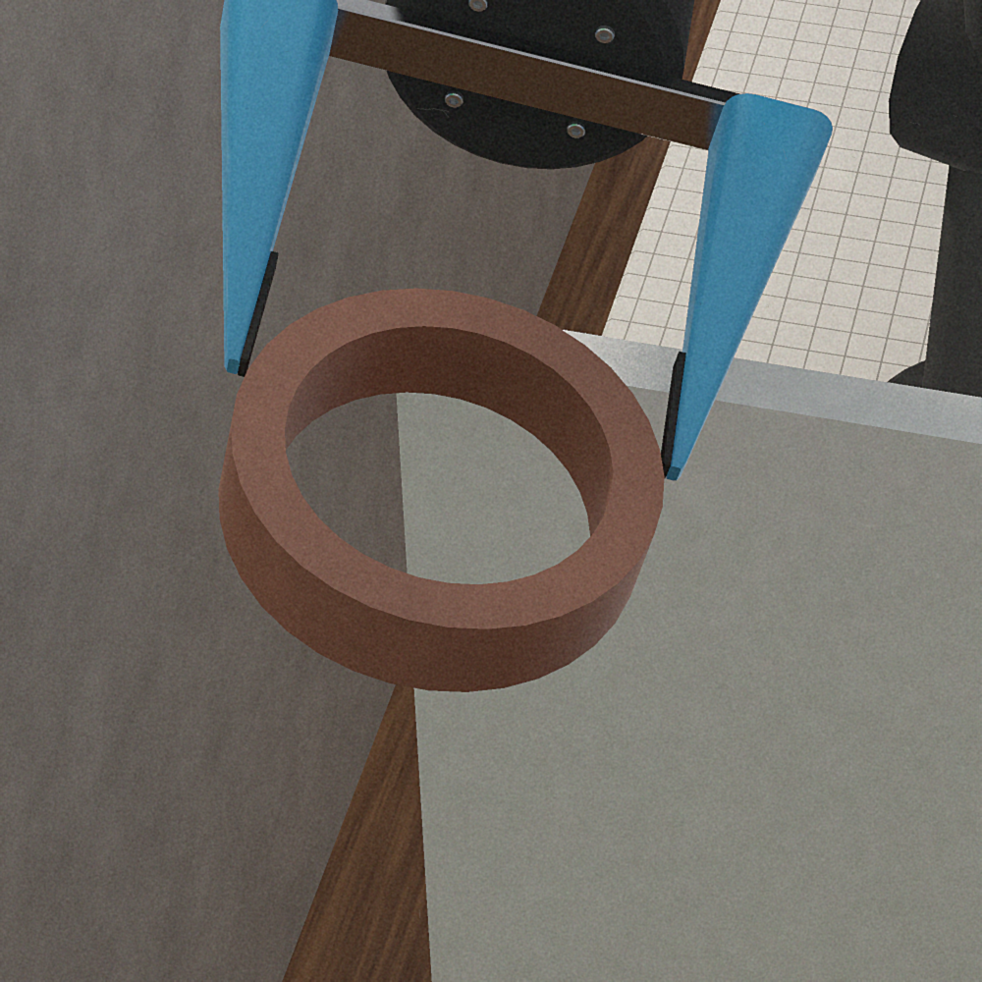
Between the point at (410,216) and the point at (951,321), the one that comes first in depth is the point at (951,321).
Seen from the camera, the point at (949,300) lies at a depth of 40 inches.
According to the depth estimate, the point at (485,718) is 38 inches from the camera.
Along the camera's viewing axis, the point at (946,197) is 39 inches out.
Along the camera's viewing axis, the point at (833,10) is 52 inches out.
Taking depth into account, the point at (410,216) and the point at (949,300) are 32 inches apart.
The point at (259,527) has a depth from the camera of 24 inches.
